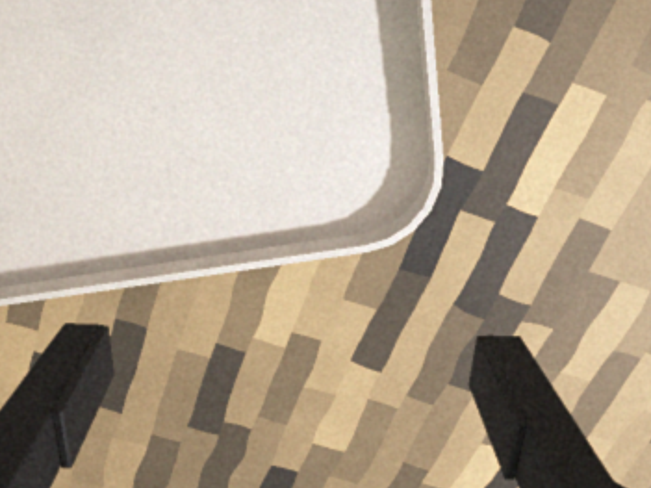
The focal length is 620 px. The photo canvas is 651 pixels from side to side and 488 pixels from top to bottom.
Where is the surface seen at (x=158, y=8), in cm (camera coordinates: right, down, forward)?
(-6.0, -8.5, 22.3)

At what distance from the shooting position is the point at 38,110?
0.779 feet

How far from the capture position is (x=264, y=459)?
31.5 cm

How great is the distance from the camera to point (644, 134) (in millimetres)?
250

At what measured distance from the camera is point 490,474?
322mm

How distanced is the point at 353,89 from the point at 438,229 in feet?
0.23

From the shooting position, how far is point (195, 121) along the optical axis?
9.47 inches

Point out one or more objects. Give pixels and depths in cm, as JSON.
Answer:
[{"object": "tray", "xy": [80, 91], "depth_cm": 23.5}]

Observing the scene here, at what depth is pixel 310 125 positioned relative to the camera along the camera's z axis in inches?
9.53

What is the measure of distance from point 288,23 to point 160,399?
0.18 metres

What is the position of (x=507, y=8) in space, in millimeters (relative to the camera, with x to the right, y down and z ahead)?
(66, -85, 229)

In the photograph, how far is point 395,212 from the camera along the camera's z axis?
0.26 meters

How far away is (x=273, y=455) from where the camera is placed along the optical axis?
314 millimetres
